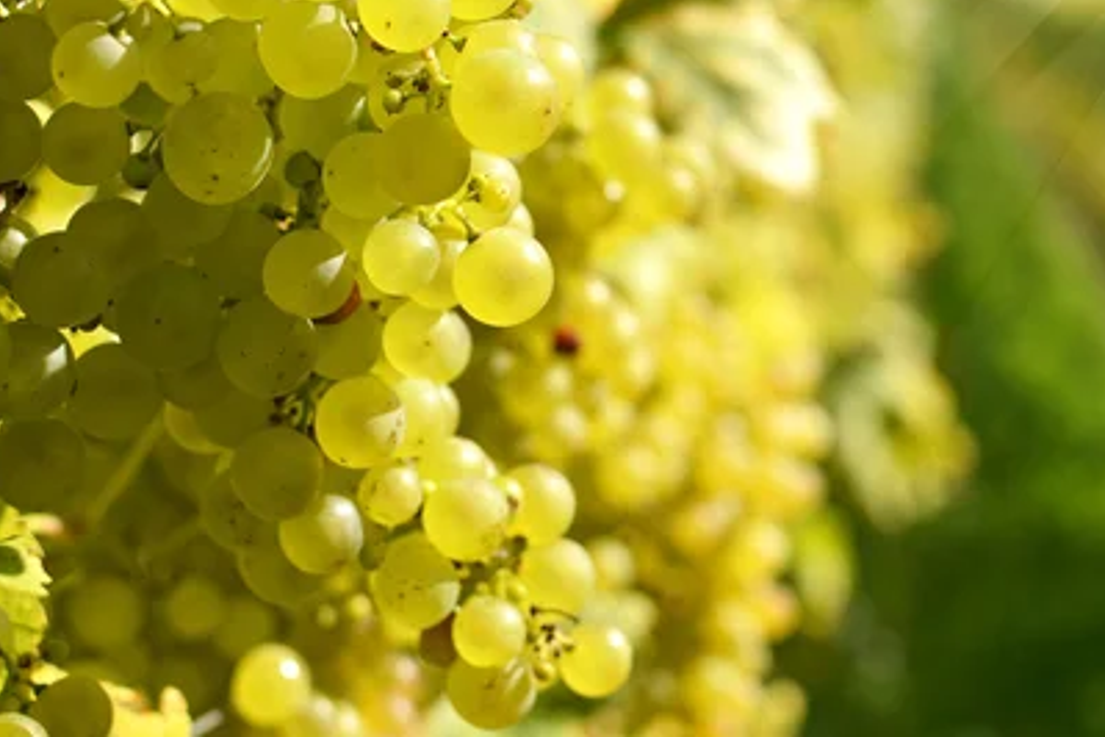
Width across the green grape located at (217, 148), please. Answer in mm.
About 16 mm
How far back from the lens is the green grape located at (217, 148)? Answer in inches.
About 15.7 in
